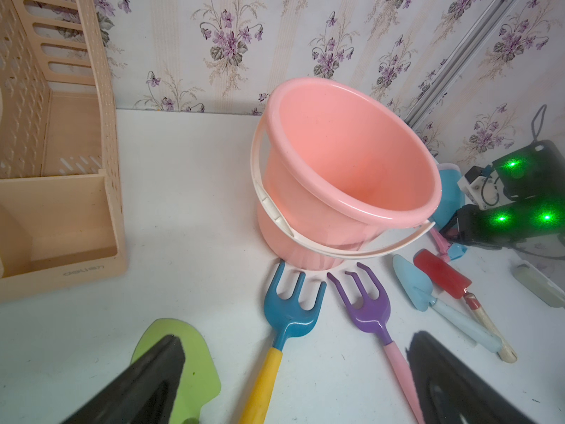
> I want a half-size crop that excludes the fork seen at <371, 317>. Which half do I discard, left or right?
right
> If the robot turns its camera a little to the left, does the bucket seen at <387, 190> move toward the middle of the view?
no
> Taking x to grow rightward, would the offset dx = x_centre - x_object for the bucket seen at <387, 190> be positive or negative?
negative
